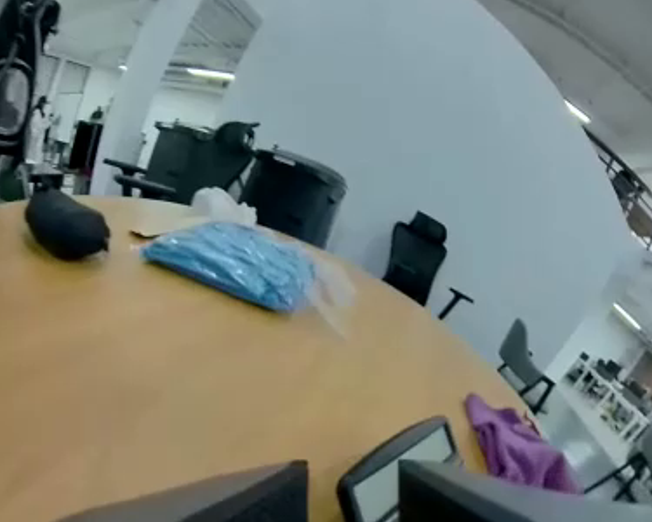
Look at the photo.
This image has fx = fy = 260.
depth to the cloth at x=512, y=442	18 cm
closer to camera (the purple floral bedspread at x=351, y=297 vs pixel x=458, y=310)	Not in the image
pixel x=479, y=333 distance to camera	202 cm
